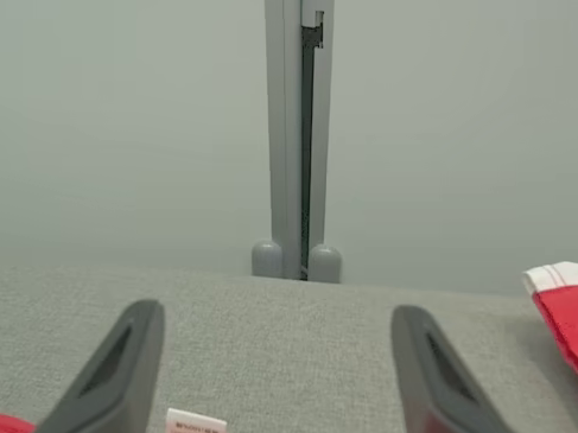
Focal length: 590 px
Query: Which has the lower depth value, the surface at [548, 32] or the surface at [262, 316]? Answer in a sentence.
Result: Looking at the surface at [548, 32] and the surface at [262, 316], what sits nearer the lens is the surface at [262, 316].
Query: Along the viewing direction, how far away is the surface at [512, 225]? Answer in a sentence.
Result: Relative to the camera, the surface at [512, 225] sits at a depth of 65.9 cm.
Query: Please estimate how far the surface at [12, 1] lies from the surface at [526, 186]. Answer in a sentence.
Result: A straight line from the surface at [12, 1] to the surface at [526, 186] would be 59.0 cm long.
